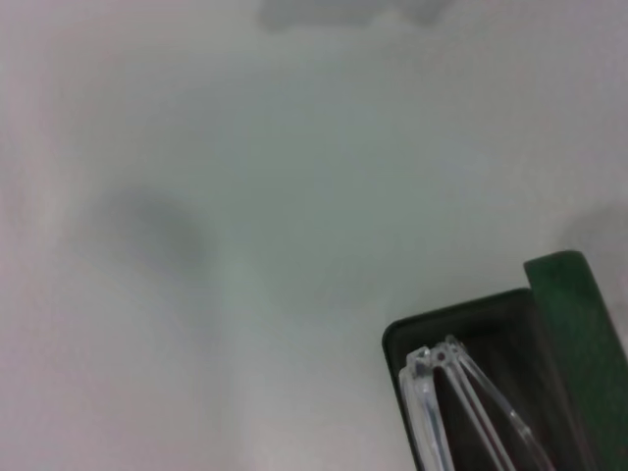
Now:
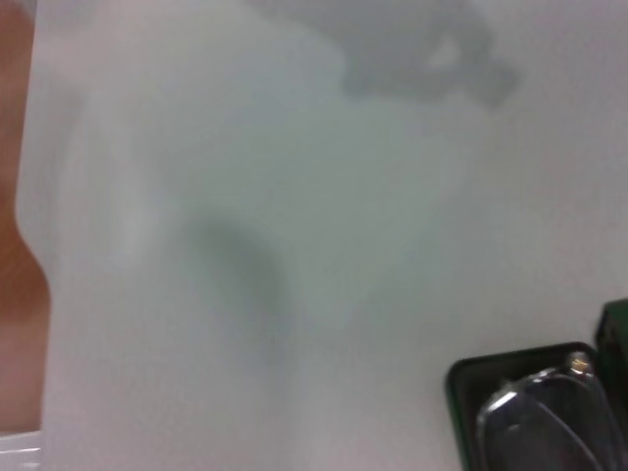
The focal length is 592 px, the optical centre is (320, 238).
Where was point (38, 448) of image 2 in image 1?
out of view
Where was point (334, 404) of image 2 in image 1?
[269, 378]
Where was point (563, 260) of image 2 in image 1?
[504, 198]
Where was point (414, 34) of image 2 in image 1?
out of view
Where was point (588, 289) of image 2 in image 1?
[531, 228]
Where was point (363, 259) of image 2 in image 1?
[290, 220]
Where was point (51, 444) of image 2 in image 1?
out of view
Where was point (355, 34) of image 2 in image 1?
out of view
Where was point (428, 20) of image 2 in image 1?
out of view
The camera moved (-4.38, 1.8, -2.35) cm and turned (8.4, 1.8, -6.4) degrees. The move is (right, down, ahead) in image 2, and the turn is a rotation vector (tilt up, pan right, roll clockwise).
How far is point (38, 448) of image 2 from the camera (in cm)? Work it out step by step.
Same point in image 1: out of view, so can't triangulate
Depth: about 25.9 cm
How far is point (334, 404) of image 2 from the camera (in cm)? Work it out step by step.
Same point in image 1: (269, 378)
Lens distortion: small
Corrected for the turn = (269, 378) rotated by (-8.4, -1.8, 6.4) degrees = (226, 466)
Shift in x = 226 - 334 = -108 px
Pixels from centre = 226 - 320 = -94 px
Depth = (focal length * move right - pixels from centre * move ahead) / shift = (592 * (-4.38) - (-94) * (-2.35)) / (-108) = (-2592.96 - 220.9) / (-108) = -2813.86 / (-108) = 26.1 cm
